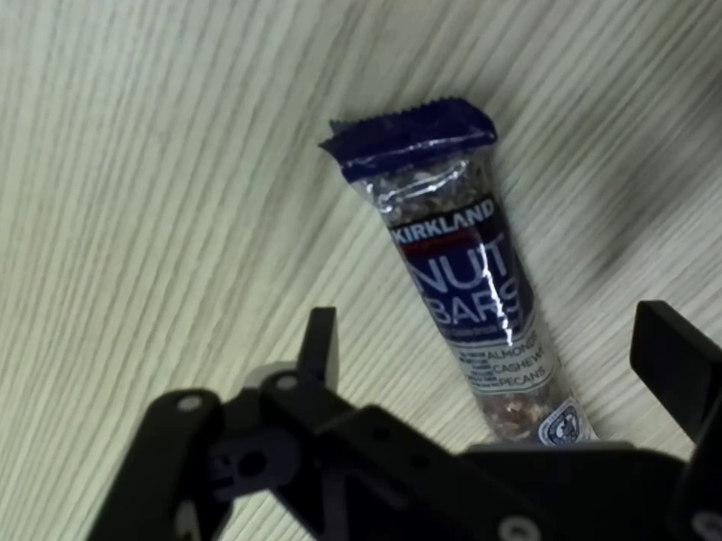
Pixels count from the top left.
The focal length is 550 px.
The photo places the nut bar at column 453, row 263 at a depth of 15 centimeters.
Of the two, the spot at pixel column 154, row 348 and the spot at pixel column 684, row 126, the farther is the spot at pixel column 154, row 348.
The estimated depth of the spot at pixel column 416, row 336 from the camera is 20 centimeters.
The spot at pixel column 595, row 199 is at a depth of 16 centimeters.
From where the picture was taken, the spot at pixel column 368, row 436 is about 9 centimeters away.
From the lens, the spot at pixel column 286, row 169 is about 17 centimeters away.
